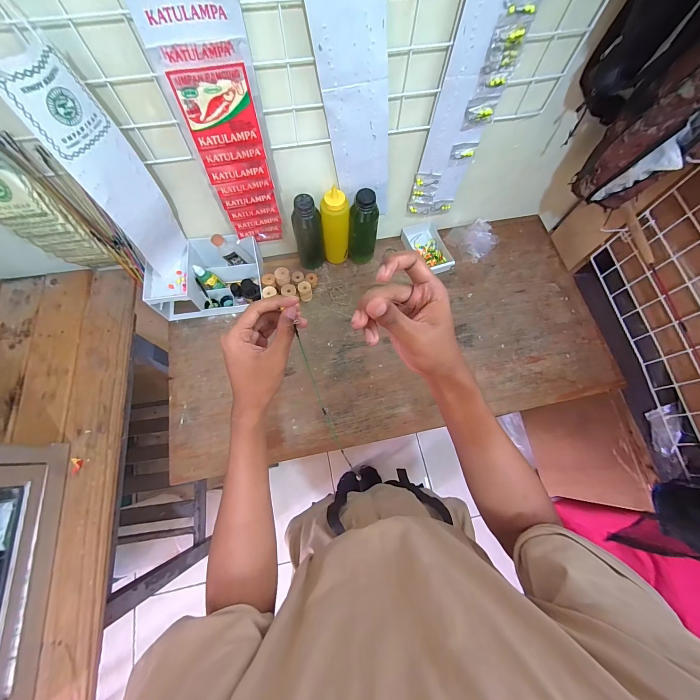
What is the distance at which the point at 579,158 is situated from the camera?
0.677 metres

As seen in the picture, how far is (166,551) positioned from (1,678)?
66.9cm

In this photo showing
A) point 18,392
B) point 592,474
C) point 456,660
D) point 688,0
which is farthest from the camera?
point 592,474

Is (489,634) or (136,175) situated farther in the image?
(136,175)

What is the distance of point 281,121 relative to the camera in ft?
1.658

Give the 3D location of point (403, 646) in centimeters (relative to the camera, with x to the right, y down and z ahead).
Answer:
(4.1, 22.3, 23.3)

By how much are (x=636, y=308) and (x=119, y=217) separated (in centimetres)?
104.4

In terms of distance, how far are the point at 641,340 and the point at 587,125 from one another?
475mm

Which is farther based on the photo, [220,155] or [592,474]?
[592,474]

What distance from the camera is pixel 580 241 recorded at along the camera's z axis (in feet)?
2.719

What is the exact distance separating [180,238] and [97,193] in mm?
207

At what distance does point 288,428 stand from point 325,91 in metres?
0.584

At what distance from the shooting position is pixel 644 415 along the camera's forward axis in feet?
2.450

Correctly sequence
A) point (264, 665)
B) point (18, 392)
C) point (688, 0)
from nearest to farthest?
point (264, 665)
point (688, 0)
point (18, 392)

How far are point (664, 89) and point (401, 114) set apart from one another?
0.366 metres

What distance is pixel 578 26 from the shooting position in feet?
1.495

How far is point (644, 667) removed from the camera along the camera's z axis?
0.612ft

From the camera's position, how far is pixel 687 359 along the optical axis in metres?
0.622

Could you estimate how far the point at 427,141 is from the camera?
22.57 inches

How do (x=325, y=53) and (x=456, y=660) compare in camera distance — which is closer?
(x=456, y=660)

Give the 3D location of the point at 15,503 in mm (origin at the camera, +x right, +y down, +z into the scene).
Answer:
(-494, 227, 458)

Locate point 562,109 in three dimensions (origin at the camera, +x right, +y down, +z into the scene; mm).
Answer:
(394, -445, 574)

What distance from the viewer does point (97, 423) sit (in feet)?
1.839
